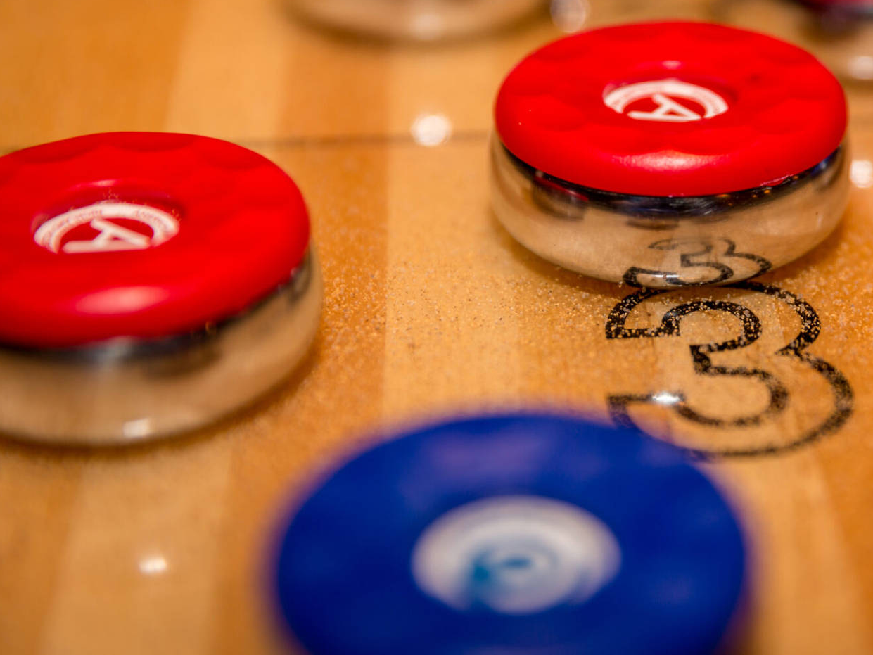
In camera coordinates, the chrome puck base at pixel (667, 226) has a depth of 0.34 metres.
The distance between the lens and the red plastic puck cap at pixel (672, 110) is 0.36 metres.
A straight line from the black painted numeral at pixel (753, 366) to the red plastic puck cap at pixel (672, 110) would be 0.05 metres long.
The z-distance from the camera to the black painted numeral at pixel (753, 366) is 0.34 metres.
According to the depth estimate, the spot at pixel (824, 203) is 0.35 metres from the camera.
